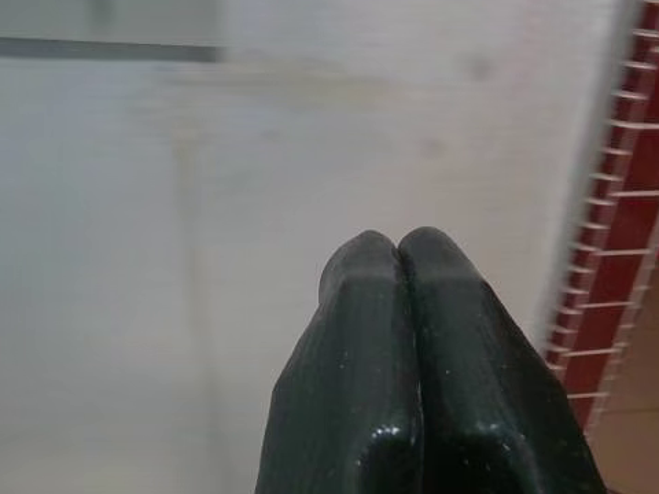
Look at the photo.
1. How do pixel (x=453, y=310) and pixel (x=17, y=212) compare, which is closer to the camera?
Pixel (x=453, y=310)
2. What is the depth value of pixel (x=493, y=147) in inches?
Roughly 16.6 inches
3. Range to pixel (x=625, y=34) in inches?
Roughly 15.2 inches
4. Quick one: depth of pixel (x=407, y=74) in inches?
Roughly 15.3 inches
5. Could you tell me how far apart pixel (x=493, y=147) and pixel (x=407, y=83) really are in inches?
Roughly 3.4 inches
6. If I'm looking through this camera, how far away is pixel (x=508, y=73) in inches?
Roughly 15.5 inches
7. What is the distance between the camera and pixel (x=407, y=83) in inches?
Roughly 15.4 inches
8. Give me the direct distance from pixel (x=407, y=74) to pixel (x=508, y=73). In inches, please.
Roughly 3.0 inches
